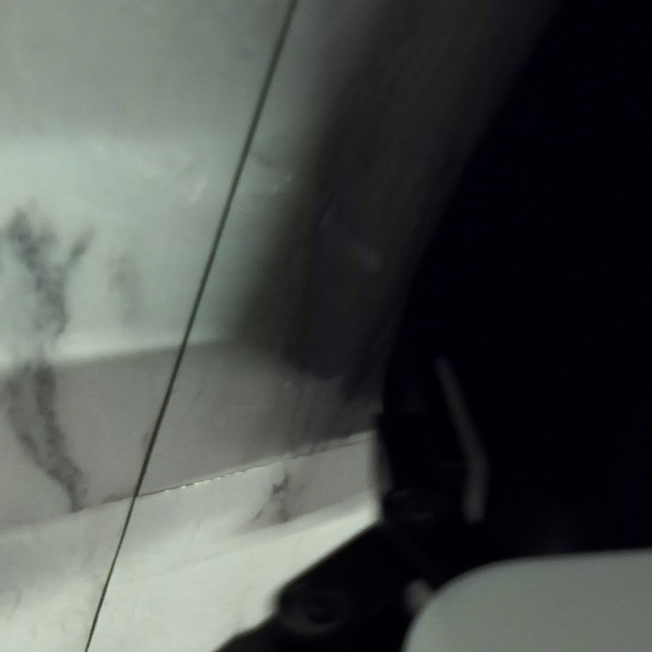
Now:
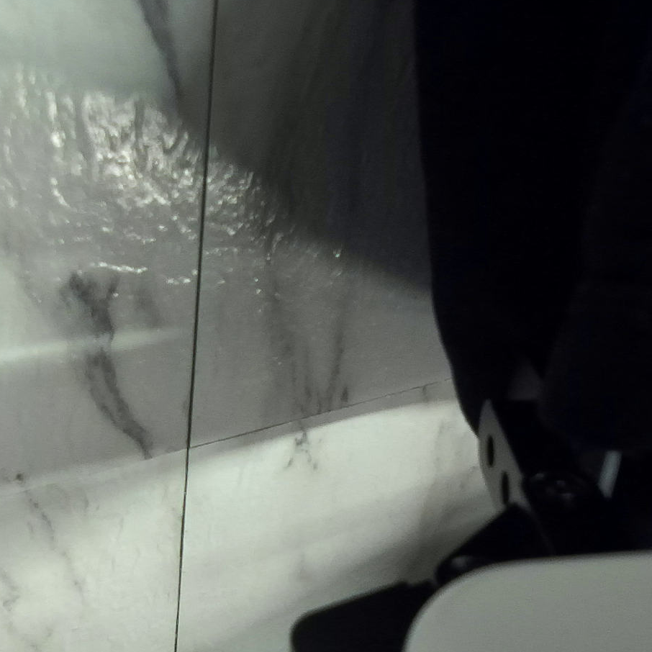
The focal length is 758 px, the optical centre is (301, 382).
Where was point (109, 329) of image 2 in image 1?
[59, 316]
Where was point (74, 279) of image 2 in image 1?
[18, 223]
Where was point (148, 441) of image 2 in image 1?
[82, 487]
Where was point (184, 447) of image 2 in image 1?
[130, 496]
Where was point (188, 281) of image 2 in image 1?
[197, 254]
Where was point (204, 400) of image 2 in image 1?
[174, 432]
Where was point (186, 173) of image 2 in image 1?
[242, 68]
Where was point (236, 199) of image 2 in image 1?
[300, 131]
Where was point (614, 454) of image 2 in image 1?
on the gripper
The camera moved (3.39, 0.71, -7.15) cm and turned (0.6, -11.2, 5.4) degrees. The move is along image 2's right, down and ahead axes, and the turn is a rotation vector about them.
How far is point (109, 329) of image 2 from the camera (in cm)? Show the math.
In image 1: (59, 316)
Lens distortion: small
Without the rotation = (59, 316) rotated by (-0.6, 11.2, -5.4) degrees = (210, 342)
Shift in x = 210 - 109 = 101 px
Pixels from centre = 210 - 301 = -91 px
Depth = (focal length * move right - pixels from centre * move ahead) / shift = (758 * 3.39 - (-91) * (-7.15)) / 101 = (2569.62 - 650.65) / 101 = 1918.97 / 101 = 19.0 cm
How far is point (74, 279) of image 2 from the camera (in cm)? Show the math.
In image 1: (18, 223)
Lens distortion: small
Without the rotation = (18, 223) rotated by (-0.6, 11.2, -5.4) degrees = (165, 258)
Shift in x = 165 - 74 = 91 px
Pixels from centre = 165 - 301 = -136 px
Depth = (focal length * move right - pixels from centre * move ahead) / shift = (758 * 3.39 - (-136) * (-7.15)) / 91 = (2569.62 - 972.4) / 91 = 1597.22 / 91 = 17.6 cm
